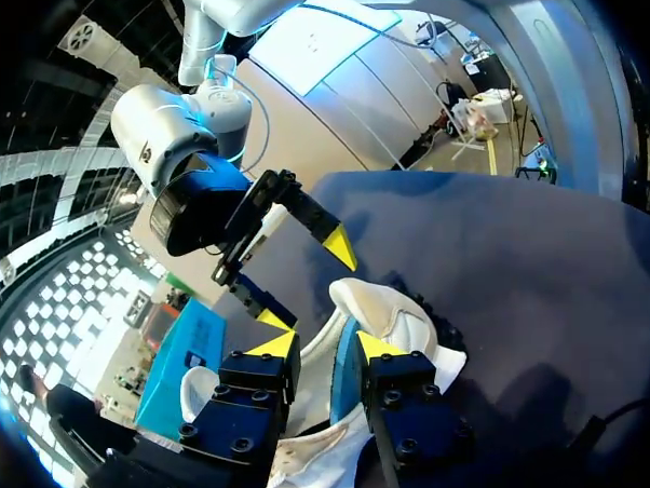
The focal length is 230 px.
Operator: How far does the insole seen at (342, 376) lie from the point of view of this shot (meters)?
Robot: 0.107 meters
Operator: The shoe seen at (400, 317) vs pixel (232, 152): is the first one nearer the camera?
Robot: Yes
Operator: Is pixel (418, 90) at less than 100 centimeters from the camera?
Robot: No
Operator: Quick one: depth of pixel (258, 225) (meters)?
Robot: 0.213 meters
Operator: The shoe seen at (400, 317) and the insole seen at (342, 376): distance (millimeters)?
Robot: 48 millimeters
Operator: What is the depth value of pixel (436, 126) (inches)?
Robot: 82.7 inches
